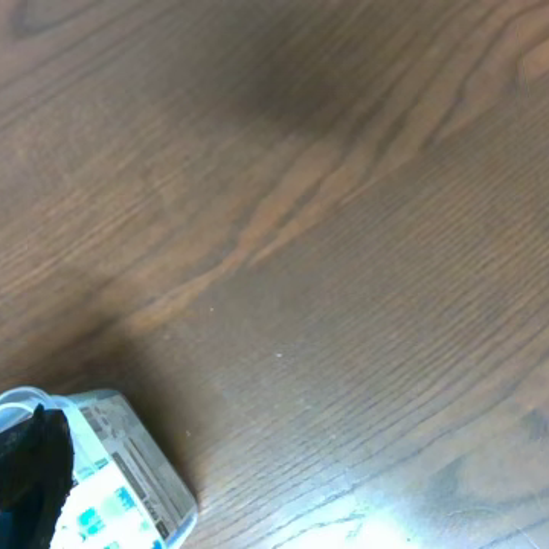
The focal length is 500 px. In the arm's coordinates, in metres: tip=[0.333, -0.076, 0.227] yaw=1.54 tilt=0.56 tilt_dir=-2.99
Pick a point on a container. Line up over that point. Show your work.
Container: at (128, 510)
Spot straight below the gripper: (357, 367)
Offset right in the image ≈ -0.126 m
Offset up in the image ≈ -0.076 m
Image right, in the arm's axes = (cos(yaw), sin(yaw)) = (cos(1.54), sin(1.54)) = (0.031, 1.000)
Image up, in the arm's axes = (-sin(yaw), cos(yaw)) = (-1.000, 0.031)
Move = offset right * image right + offset up * image up = -0.126 * (0.031, 1.000) + (-0.076) * (-1.000, 0.031) = (0.072, -0.128) m
Target = tip + move = (0.333, -0.076) + (0.072, -0.128) = (0.405, -0.204) m
Length of the move = sqrt(0.072^2 + (-0.128)^2) = 0.147 m
Already lined up (within 0.02 m)? 0.147 >= 0.02, so no
